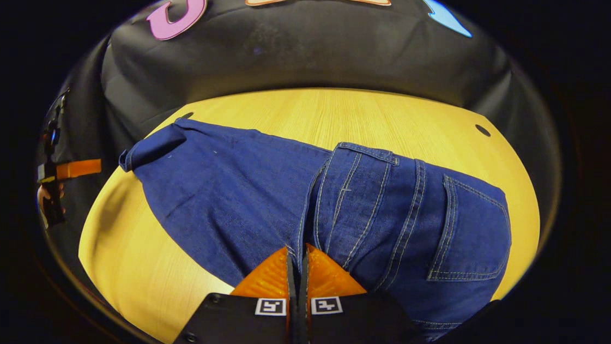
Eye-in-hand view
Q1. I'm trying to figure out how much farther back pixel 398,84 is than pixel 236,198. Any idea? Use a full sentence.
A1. The additional distance from the camera to pixel 398,84, beyond pixel 236,198, is 137 mm.

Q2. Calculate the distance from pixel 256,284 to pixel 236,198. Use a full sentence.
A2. Taking depth into account, pixel 256,284 and pixel 236,198 are 108 mm apart.

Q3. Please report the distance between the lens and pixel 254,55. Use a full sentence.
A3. From where the picture was taken, pixel 254,55 is about 286 mm away.

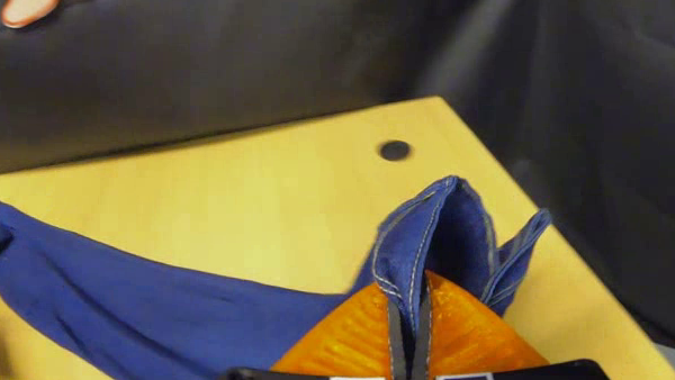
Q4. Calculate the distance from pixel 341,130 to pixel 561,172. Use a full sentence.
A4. Taking depth into account, pixel 341,130 and pixel 561,172 are 409 mm apart.

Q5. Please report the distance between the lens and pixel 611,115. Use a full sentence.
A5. From where the picture was taken, pixel 611,115 is about 434 mm away.

